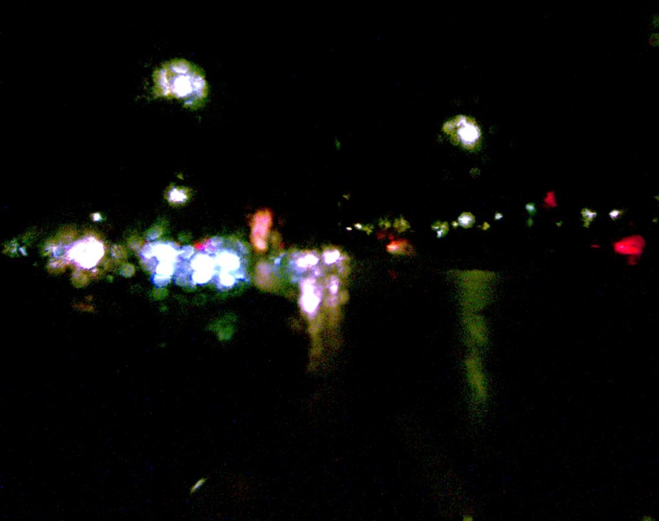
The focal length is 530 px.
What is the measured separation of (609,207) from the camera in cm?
2116

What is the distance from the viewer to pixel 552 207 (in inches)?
783

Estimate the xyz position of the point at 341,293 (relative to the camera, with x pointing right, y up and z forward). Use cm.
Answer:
(50, -104, 1768)

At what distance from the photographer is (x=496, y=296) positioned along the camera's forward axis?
13387 mm

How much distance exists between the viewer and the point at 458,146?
4316 cm

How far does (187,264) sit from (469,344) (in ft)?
81.5

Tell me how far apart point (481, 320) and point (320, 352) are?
143 inches

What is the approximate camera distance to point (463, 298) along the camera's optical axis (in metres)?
14.2

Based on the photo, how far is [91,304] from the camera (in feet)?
53.6

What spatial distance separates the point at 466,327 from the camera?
384 inches

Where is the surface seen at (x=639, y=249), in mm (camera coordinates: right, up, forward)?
(14378, 509, 22344)

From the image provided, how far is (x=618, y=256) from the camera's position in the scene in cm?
2326

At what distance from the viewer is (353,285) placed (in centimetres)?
1977

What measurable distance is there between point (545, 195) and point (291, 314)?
12.2 m

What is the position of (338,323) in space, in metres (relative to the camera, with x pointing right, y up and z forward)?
(0.26, -1.32, 11.54)
